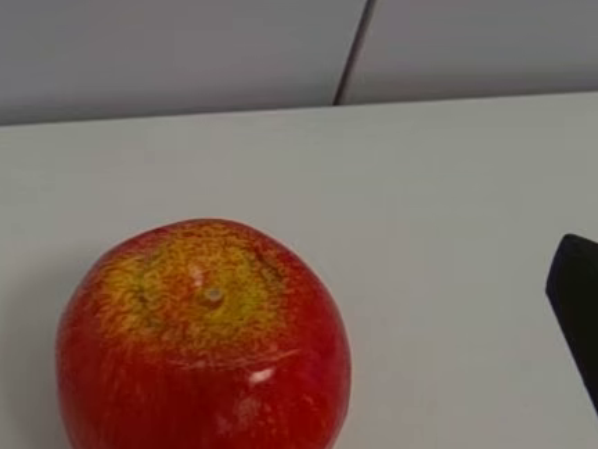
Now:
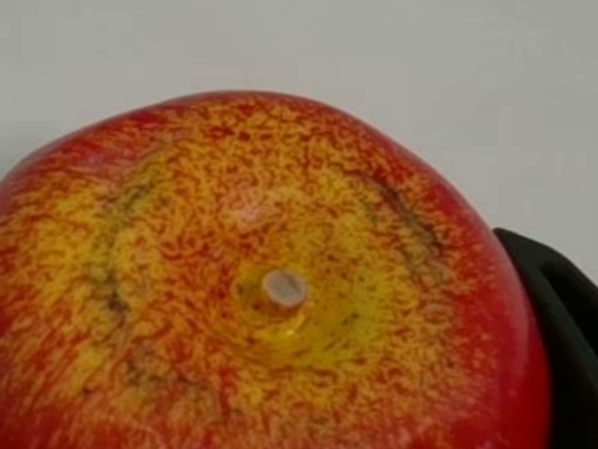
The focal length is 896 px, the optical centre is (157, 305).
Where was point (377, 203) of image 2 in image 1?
[253, 259]
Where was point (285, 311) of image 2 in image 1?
[213, 302]
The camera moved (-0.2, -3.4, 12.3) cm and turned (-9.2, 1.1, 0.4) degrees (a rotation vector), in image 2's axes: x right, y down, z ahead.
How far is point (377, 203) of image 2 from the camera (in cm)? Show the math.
Match in image 1: (253, 259)
Lens distortion: small
Without the rotation = (253, 259) rotated by (9.2, -1.1, -0.4) degrees = (237, 112)
Parallax in x = 237 - 377 = -140 px
Pixels from centre = 237 - 157 = 80 px
Depth = (focal length × move right - pixels from centre × move ahead) / parallax = (896 × (-0.2) - 80 × 12.3) / (-140) = (-179.2 - 984) / (-140) = -1163.2 / (-140) = 8.3 cm
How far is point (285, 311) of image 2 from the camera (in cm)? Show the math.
Match in image 1: (213, 302)
Lens distortion: small
Without the rotation = (213, 302) rotated by (9.2, -1.1, -0.4) degrees = (196, 157)
Parallax in y = 157 - 311 = -154 px
Pixels from centre = 157 - 305 = -148 px
Depth = (focal length × move down - pixels from centre × move ahead) / parallax = (896 × (-3.4) - (-148) × 12.3) / (-154) = (-3046.4 - (-1820.4)) / (-154) = -1226 / (-154) = 8.0 cm
